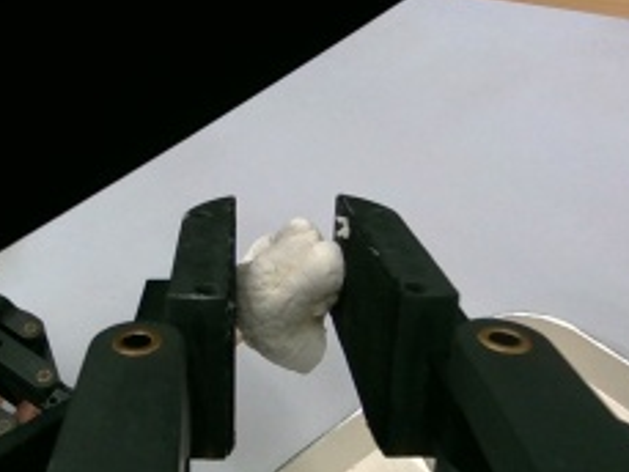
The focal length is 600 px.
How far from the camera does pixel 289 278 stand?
95 mm

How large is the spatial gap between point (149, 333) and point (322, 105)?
418 mm

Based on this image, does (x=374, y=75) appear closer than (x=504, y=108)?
No

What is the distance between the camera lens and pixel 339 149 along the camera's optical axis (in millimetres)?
418

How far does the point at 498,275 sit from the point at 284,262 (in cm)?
21.9

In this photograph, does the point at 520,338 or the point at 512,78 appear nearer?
the point at 520,338

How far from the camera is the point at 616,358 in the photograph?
0.228 metres

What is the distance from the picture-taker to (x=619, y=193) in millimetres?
308

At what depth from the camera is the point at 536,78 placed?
402mm

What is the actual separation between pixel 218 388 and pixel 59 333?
13.05 inches

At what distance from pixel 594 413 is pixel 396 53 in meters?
0.467

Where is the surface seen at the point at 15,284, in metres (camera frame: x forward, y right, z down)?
(0.431, -0.228, 0.037)

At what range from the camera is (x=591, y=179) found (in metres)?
0.322

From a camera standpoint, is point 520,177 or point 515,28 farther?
point 515,28

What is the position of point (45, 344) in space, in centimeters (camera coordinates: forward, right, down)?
(22.5, -10.6, 4.3)

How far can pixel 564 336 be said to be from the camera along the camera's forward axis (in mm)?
244

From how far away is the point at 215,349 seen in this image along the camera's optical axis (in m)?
0.077

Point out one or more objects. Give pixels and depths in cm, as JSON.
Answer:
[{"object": "white marshmallow", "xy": [289, 292], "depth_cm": 9.4}]
